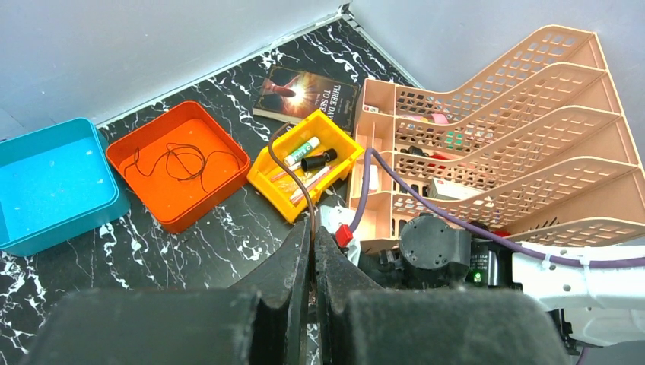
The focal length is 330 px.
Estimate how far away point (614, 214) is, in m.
0.42
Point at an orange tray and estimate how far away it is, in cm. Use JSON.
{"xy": [178, 201], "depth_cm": 58.9}
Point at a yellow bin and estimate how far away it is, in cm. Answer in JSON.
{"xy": [316, 125], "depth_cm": 63.4}
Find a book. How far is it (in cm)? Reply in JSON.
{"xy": [297, 91], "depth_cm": 72.1}
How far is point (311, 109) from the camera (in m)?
0.70
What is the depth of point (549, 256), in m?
0.32
